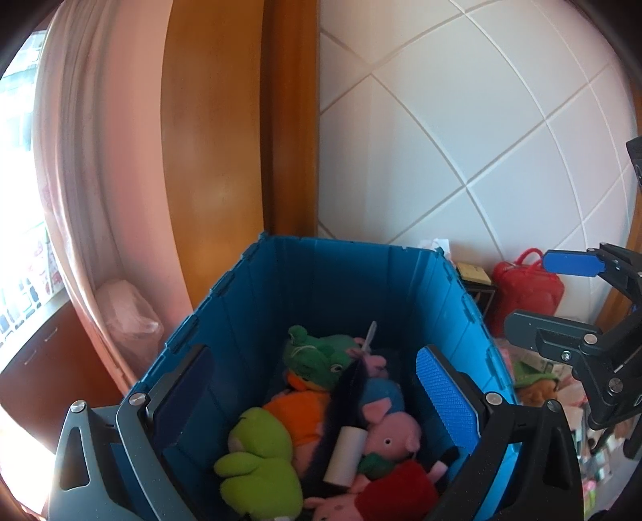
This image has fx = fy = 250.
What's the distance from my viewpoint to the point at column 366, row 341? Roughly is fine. 51 centimetres
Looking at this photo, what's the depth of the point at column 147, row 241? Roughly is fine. 90 centimetres
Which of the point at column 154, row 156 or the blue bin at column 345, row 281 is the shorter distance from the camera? the blue bin at column 345, row 281
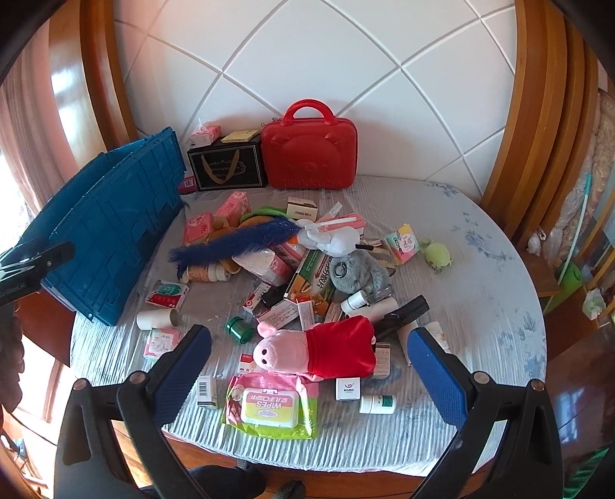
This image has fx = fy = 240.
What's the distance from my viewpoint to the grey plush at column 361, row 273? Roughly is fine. 43 centimetres
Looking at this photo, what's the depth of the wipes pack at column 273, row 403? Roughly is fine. 33 centimetres
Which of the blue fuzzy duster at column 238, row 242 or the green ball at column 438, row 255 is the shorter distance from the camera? the blue fuzzy duster
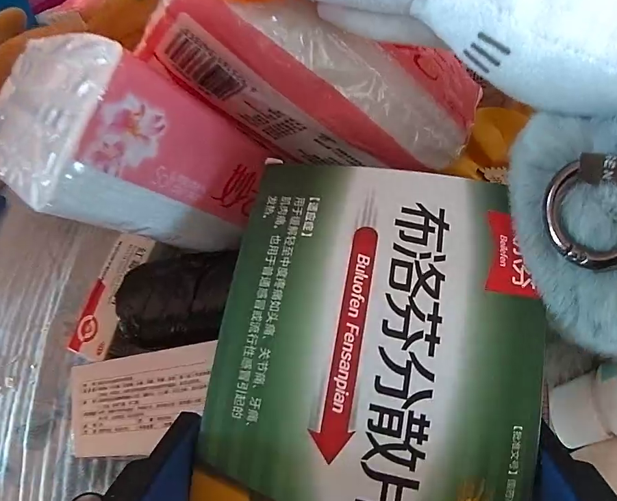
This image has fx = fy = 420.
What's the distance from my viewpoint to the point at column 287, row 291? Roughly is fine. 11 centimetres
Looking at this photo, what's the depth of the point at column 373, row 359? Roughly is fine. 10 centimetres
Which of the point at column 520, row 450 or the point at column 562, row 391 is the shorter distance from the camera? the point at column 520, row 450
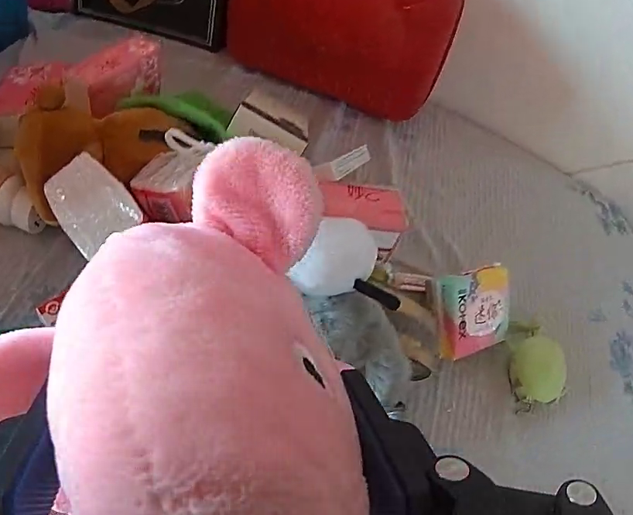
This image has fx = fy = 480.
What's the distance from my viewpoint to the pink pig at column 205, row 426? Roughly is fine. 7 centimetres
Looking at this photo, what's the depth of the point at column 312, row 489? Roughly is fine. 7 centimetres
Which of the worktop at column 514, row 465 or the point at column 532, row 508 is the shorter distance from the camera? the point at column 532, row 508
